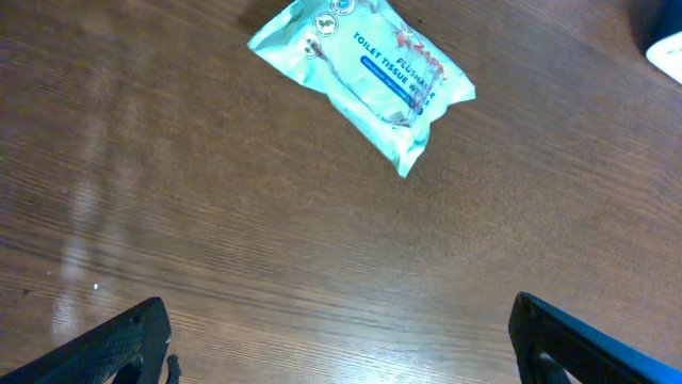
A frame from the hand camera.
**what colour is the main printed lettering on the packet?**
Dark blue

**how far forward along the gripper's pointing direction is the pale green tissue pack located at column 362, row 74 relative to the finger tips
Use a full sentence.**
The pale green tissue pack located at column 362, row 74 lies ahead of the gripper tips, along the gripper axis, by 0.139 m.

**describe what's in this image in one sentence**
A light teal plastic pack of toilet tissue lies on a brown wooden surface, with dark gripper fingers at the bottom corners and part of a dark blue and white object at the top right.

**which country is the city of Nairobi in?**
Kenya

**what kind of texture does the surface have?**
Wood grain

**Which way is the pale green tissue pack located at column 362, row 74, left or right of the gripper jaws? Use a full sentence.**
In the photo, the pale green tissue pack located at column 362, row 74 is found to the right of the gripper.

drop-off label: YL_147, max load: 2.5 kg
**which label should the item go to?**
YL_147

